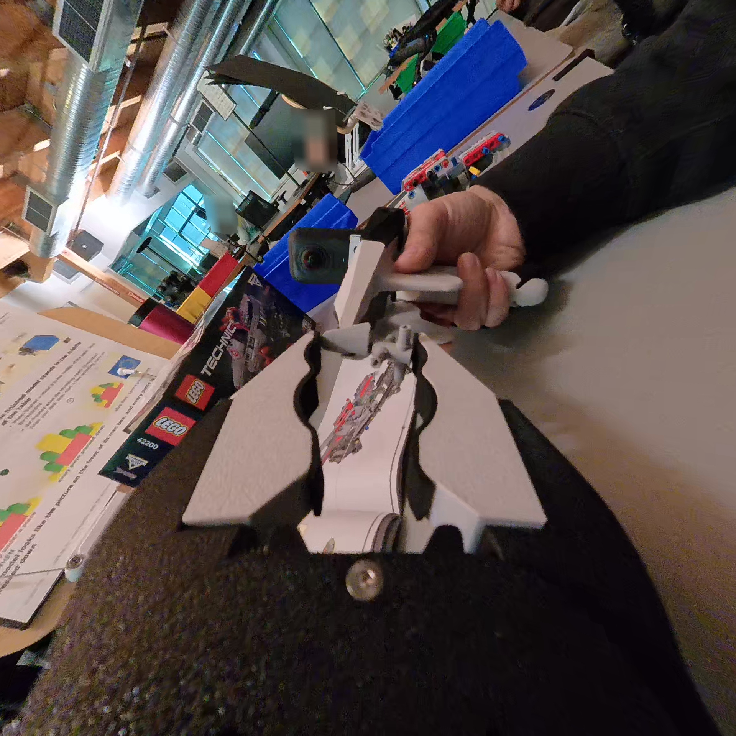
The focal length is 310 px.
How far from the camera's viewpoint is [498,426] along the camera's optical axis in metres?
0.09

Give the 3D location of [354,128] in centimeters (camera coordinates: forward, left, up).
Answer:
(116.7, 5.3, 90.4)

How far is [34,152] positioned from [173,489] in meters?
6.55

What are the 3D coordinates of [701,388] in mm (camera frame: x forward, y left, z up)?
(141, -153, -9)

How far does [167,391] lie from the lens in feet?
0.94

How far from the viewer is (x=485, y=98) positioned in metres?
0.52

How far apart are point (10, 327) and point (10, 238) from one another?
22.544 feet

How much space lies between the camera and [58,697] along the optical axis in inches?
1.63

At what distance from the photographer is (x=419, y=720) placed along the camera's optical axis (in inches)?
1.47

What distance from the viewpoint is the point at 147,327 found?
540mm

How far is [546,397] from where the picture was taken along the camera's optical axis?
18.8 cm

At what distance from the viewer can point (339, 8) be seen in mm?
4801

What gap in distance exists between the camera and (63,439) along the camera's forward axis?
1.132 feet

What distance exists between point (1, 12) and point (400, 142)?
4896 mm

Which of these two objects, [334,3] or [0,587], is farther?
[334,3]

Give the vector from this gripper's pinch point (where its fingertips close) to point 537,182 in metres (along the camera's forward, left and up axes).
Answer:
(0.048, -0.110, 0.106)

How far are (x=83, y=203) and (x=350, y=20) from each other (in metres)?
4.99

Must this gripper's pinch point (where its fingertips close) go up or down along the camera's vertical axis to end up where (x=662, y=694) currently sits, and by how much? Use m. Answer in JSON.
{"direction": "down", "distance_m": 0.059}

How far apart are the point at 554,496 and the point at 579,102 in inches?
9.70

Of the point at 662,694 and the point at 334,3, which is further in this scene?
the point at 334,3

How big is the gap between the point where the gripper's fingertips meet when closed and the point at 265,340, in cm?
29.7

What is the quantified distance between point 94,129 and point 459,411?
5388 mm

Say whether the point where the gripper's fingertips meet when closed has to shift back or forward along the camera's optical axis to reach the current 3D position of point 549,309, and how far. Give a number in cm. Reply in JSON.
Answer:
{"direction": "forward", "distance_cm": 7.0}

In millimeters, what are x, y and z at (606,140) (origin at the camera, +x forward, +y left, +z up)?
(183, -141, 134)

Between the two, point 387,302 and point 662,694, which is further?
point 387,302

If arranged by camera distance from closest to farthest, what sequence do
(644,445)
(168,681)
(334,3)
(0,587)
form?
(168,681), (644,445), (0,587), (334,3)

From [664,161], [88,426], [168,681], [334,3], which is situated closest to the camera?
[168,681]
